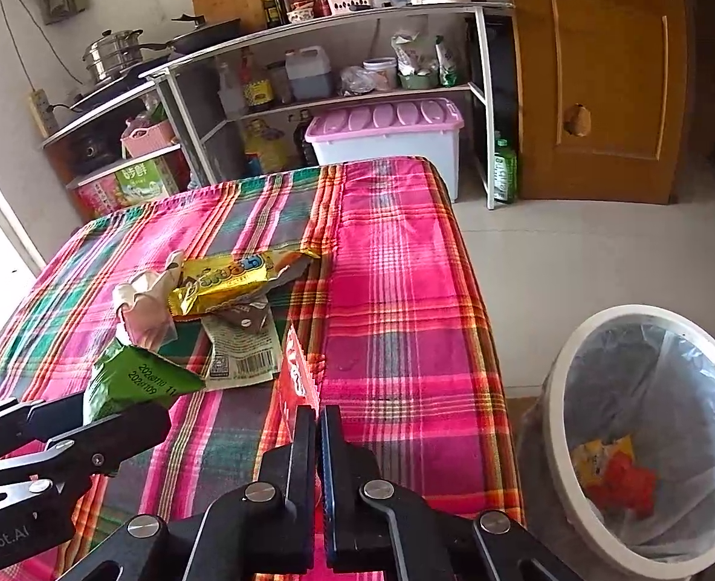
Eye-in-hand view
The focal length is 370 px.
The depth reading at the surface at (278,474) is 8.5 cm.
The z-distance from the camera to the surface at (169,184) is 136.3 cm.
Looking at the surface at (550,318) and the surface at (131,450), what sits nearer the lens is the surface at (131,450).
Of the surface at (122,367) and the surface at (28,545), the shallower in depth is the surface at (28,545).
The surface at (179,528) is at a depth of 6.2 cm.
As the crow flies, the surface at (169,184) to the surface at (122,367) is 148.2 cm.
